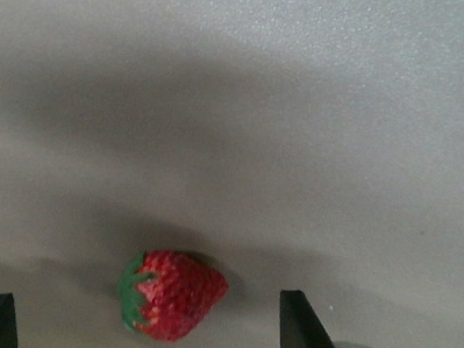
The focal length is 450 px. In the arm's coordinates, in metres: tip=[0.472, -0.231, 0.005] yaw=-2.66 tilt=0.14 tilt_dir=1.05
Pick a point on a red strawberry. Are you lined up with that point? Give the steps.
Red strawberry: pixel (169, 289)
Spot straight below the gripper: (148, 300)
Offset right in the image ≈ 0.007 m
Offset up in the image ≈ 0.007 m
Image right, in the arm's axes = (cos(yaw), sin(yaw)) = (cos(-2.66), sin(-2.66)) = (-0.886, -0.463)
Image up, in the arm's axes = (-sin(yaw), cos(yaw)) = (0.463, -0.886)
Move = offset right × image right + offset up × image up = 0.007 × (-0.886, -0.463) + 0.007 × (0.463, -0.886) = (-0.003, -0.009) m
Goal = tip + move = (0.472, -0.231) + (-0.003, -0.009) = (0.469, -0.240) m
Length of the move = √((-0.003)² + (-0.009)²) = 0.009 m
Lined up (within 0.02 m)? 0.009 < 0.02, so yes
